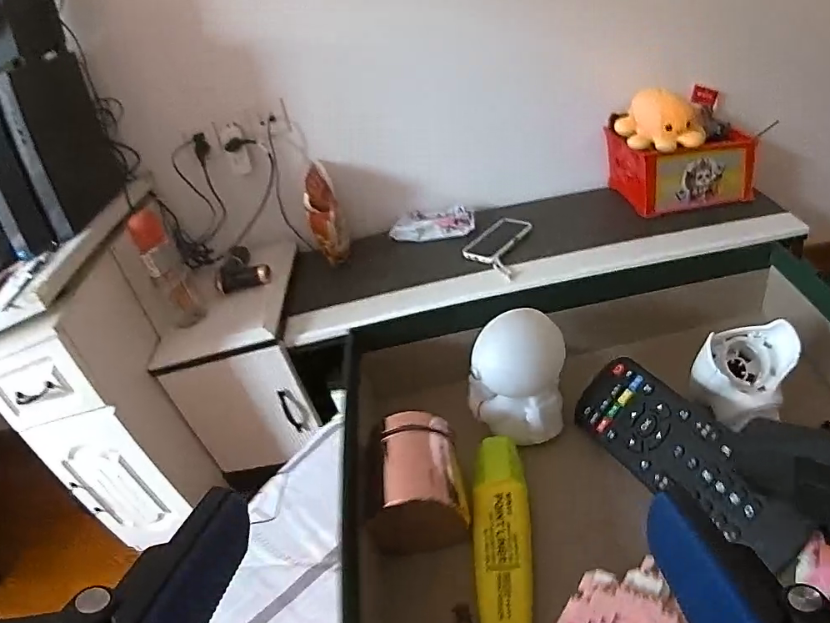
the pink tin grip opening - 1.4 in.
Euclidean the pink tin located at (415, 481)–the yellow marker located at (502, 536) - 1.8 in.
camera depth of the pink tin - 8.4 in.
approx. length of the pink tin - 2.6 in.
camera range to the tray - 7.4 in.
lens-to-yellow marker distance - 8.4 in.
